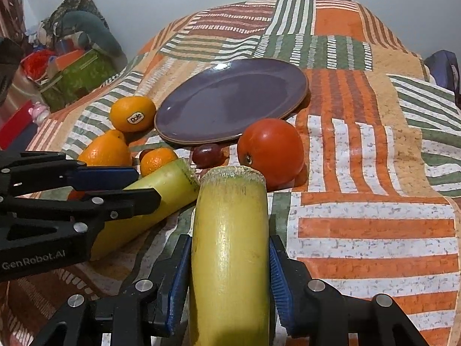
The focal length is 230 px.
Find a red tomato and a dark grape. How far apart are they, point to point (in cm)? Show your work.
Red tomato: pixel (270, 146), depth ≈ 15.0 cm
Dark grape: pixel (206, 155), depth ≈ 20.3 cm
Difference in the image plane ≈ 4.7 cm
Depth difference = 20.3 - 15.0 = 5.3 cm
Total distance = √(difference in the image plane² + depth difference²) = √(4.7² + 5.3²) = 7.1 cm
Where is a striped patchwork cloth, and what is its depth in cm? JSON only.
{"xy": [391, 207], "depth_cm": 11.9}
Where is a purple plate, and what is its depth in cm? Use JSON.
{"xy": [216, 104], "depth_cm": 26.9}
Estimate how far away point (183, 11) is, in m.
1.084
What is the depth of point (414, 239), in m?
0.107
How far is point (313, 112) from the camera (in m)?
0.212
